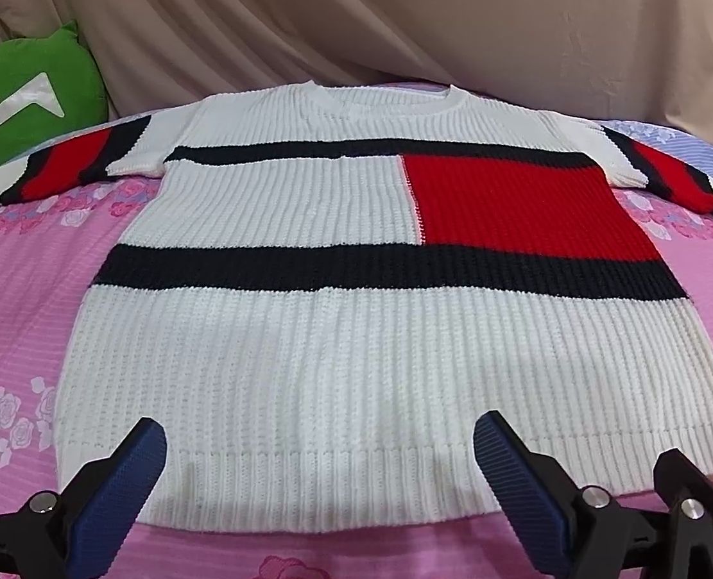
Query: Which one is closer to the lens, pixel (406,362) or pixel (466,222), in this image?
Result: pixel (406,362)
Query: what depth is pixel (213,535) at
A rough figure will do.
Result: approximately 13 centimeters
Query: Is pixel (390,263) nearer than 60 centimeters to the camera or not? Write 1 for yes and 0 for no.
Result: 1
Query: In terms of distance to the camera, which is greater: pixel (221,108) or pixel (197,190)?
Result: pixel (221,108)
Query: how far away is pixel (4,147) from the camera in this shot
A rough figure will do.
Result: approximately 45 centimeters
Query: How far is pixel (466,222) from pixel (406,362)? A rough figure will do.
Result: approximately 13 centimeters
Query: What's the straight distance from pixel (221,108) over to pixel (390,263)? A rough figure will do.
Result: approximately 33 centimeters
